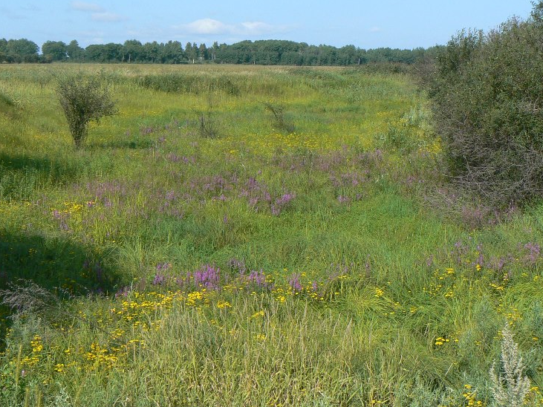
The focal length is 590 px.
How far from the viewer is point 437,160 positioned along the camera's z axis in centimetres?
1230

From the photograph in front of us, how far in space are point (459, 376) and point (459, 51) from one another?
1836cm

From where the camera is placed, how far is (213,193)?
10.6 metres

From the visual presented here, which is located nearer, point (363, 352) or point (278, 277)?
point (363, 352)

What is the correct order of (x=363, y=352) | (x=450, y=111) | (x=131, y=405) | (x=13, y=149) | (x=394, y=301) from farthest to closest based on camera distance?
(x=13, y=149) → (x=450, y=111) → (x=394, y=301) → (x=363, y=352) → (x=131, y=405)

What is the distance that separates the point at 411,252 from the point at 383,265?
638mm

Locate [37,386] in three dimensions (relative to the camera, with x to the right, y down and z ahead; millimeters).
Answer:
(-1478, 1155, 3712)

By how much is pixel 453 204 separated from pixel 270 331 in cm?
569

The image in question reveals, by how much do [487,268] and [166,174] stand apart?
275 inches

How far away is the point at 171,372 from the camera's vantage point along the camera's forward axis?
4.00m

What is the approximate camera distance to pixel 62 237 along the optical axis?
769 cm

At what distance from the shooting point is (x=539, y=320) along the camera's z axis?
4.88m

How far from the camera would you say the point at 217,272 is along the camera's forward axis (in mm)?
6635

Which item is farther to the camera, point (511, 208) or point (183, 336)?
point (511, 208)

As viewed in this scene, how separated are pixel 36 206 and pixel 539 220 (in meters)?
7.38

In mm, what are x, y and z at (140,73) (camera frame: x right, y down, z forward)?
(-10145, -9998, 44798)

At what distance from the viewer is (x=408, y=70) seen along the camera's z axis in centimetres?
4274

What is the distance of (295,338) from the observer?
4332 millimetres

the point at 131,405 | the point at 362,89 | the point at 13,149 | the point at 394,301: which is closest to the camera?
the point at 131,405

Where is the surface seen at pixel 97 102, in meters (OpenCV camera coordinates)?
(-4.45, -2.59, 14.84)

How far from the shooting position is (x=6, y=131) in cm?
1507

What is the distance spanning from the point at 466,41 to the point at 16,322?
19.5m

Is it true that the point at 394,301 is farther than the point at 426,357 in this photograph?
Yes
